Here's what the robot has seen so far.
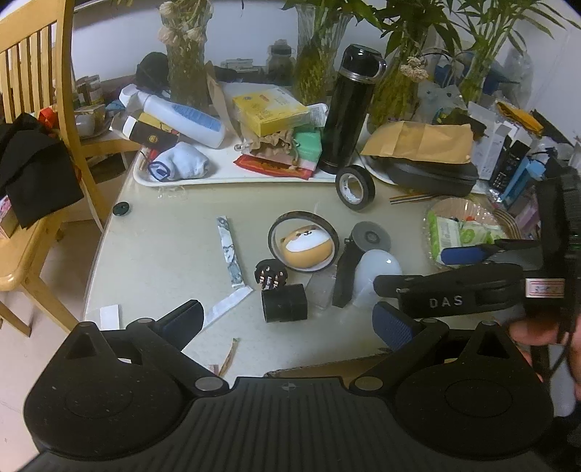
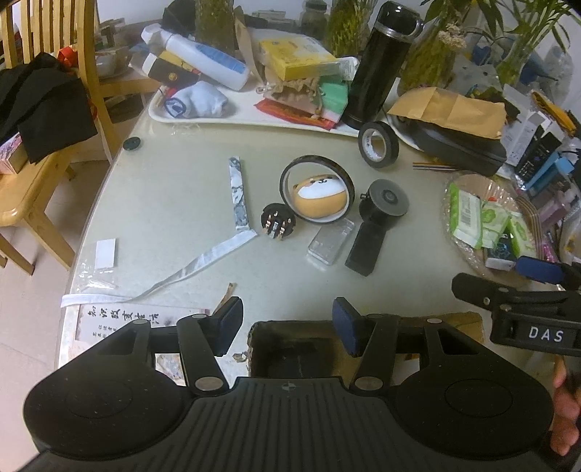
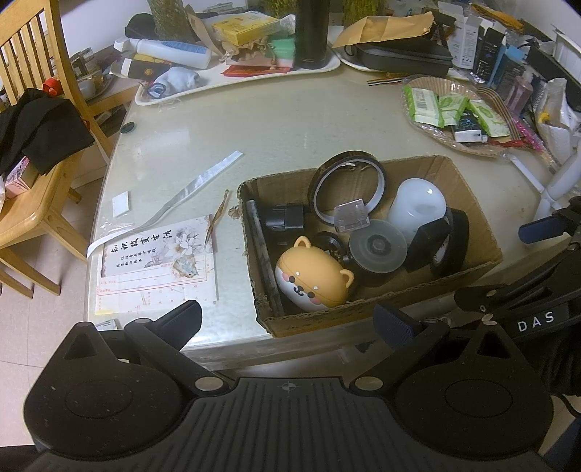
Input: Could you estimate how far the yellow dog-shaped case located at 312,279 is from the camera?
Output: The depth is 22.2 centimeters.
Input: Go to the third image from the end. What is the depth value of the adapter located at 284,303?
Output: Its depth is about 28.3 centimeters.
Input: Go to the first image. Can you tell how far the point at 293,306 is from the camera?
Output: 28.4 centimeters, roughly.
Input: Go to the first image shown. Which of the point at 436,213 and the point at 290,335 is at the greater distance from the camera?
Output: The point at 436,213 is further away.
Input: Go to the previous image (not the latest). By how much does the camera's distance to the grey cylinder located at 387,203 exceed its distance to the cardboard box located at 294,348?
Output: 10.1 centimeters farther.
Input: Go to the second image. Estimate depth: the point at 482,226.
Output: The depth is 34.0 centimeters.
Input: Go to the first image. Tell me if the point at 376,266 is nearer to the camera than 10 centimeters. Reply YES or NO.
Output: NO
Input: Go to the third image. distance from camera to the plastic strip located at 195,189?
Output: Looks like 33.2 centimeters.
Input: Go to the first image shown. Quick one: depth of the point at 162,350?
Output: It's 7.3 centimeters away.
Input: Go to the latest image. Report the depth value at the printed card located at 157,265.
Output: Looks like 28.7 centimeters.
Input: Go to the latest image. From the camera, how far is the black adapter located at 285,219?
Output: Approximately 25.6 centimeters.
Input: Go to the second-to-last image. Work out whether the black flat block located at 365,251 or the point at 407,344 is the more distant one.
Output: The black flat block located at 365,251 is further away.
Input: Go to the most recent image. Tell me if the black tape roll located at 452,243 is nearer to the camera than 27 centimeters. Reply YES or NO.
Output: YES
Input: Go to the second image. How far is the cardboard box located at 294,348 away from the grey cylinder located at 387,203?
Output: Close to 20.9 centimeters.
